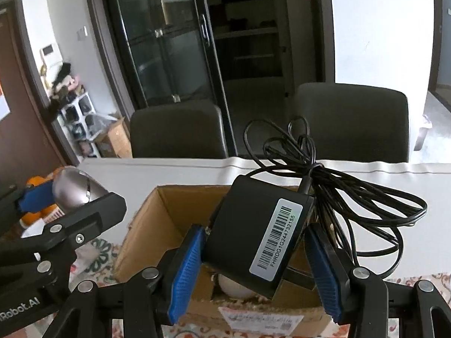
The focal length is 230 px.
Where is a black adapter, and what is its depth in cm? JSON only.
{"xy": [260, 218], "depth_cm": 10.6}
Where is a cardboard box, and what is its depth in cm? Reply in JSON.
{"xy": [164, 218], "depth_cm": 32.7}
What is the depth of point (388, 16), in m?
0.870
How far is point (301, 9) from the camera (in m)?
1.138
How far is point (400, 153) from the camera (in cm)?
61.1
